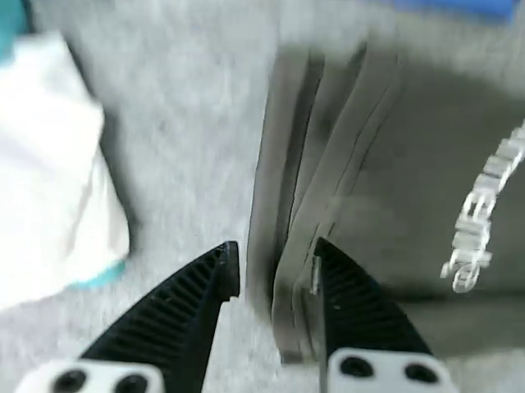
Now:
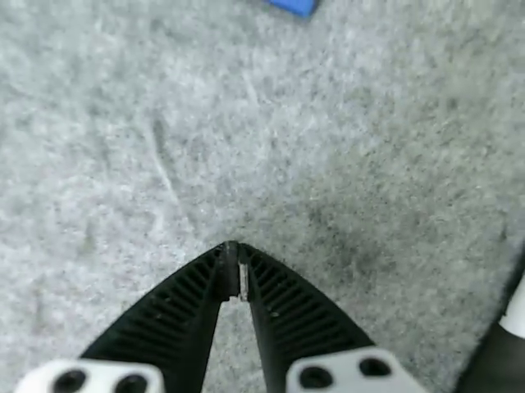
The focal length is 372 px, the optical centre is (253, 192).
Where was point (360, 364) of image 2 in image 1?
on the gripper
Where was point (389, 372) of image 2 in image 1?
on the gripper
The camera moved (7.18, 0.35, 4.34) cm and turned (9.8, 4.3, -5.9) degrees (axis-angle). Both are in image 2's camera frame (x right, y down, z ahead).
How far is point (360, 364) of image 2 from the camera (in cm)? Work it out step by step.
Match in image 1: it moves with the camera, so can't triangulate
Depth ≈ 7.7 cm
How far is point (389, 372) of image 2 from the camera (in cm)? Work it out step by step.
Match in image 1: it moves with the camera, so can't triangulate
Depth ≈ 7.6 cm
